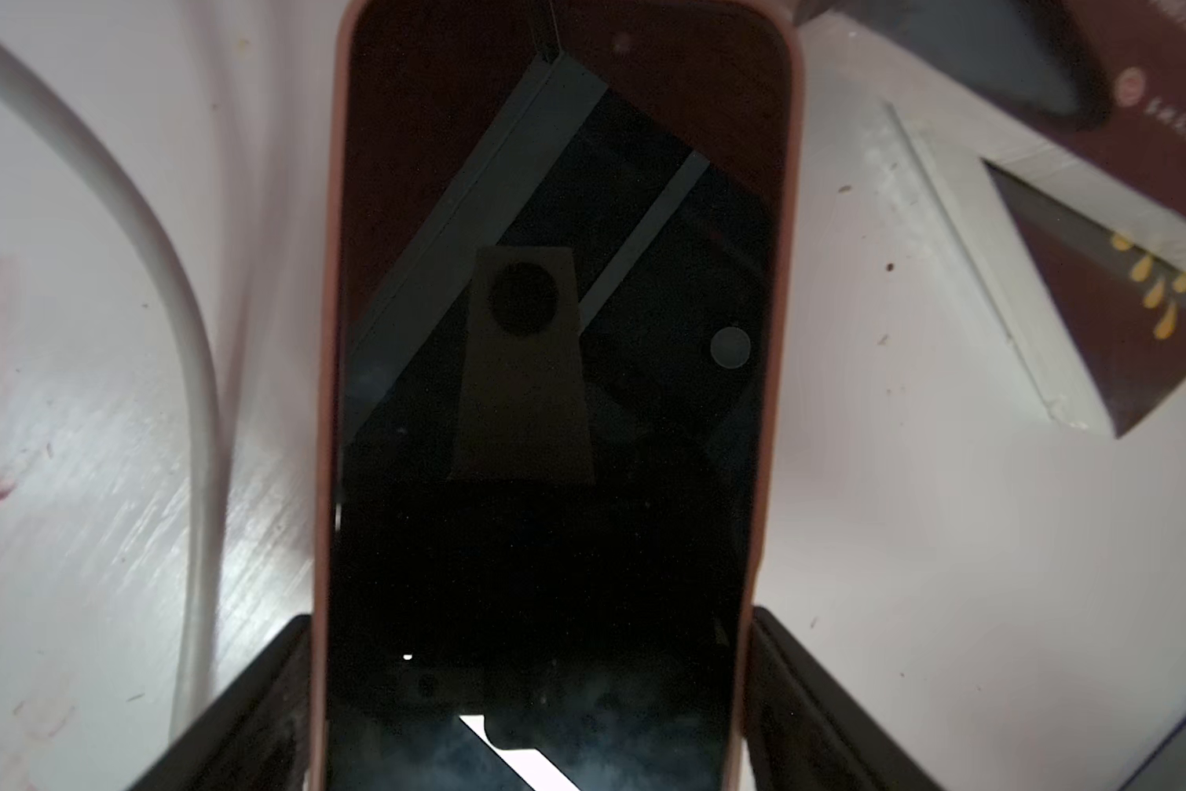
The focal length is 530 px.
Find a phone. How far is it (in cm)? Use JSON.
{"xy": [562, 173], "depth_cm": 8.5}
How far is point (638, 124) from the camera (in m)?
0.085
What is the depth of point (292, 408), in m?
0.104
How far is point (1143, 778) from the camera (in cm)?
17.0
